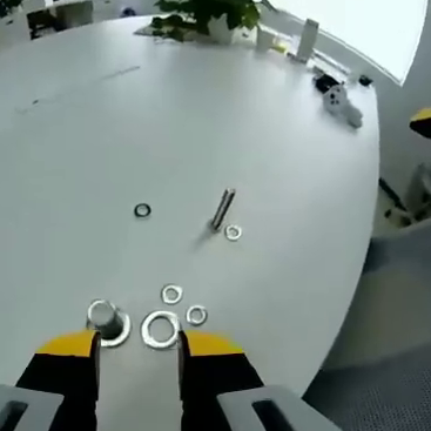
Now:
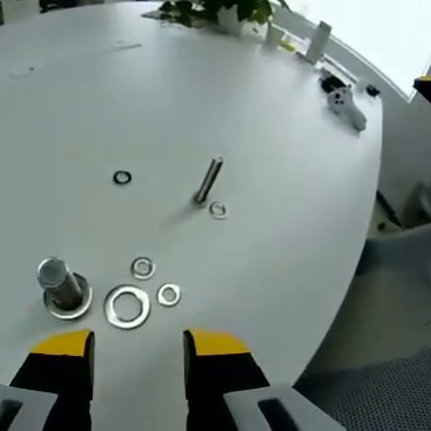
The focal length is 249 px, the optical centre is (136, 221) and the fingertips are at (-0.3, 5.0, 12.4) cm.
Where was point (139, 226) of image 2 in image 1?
[163, 255]
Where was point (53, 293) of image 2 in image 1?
[102, 328]
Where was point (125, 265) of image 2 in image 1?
[155, 293]
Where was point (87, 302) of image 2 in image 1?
[126, 329]
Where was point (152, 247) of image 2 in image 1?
[177, 273]
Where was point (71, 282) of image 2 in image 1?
[116, 318]
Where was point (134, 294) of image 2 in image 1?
[165, 317]
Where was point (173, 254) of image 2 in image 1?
[197, 277]
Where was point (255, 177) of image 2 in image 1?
[262, 195]
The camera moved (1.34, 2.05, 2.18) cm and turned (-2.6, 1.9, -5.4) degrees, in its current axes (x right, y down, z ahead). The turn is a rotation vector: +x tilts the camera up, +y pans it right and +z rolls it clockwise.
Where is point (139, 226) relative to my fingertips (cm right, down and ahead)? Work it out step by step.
Same point in image 1: (163, 255)
Lens distortion: too large to triangulate
Estimated depth ~ 22.2 cm
Right of the camera = (x - centre x) * depth / focal length = (139 - 136) * 22.2 / 249 = 0.3 cm
Down from the camera = (y - centre y) * depth / focal length = (226 - 221) * 22.2 / 249 = 0.4 cm
Offset = (right, down, depth) - fingertips = (0.3, 0.4, 22.2) - (-0.3, 5.0, 12.4) = (0.6, -4.6, 9.8) cm
Between the fingers? no
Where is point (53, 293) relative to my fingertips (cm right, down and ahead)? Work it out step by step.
Same point in image 1: (102, 328)
Lens distortion: small
Without the rotation = (102, 328) rotated by (2.6, -1.9, 5.4) degrees = (85, 311)
Shift in x = 85 - 53 = 32 px
Pixels from centre = 85 - 136 = -51 px
Depth = (focal length * move right - pixels from centre * move ahead) / shift = (249 * 1.34 - (-51) * 2.18) / 32 = (333.66 - (-111.18)) / 32 = 444.84 / 32 = 13.9 cm
Right of the camera ~ -5.0 cm
Down from the camera ~ 4.3 cm
Offset = (right, down, depth) - fingertips = (-5.0, 4.3, 13.9) - (-0.3, 5.0, 12.4) = (-4.7, -0.7, 1.5) cm
Between the fingers? maybe
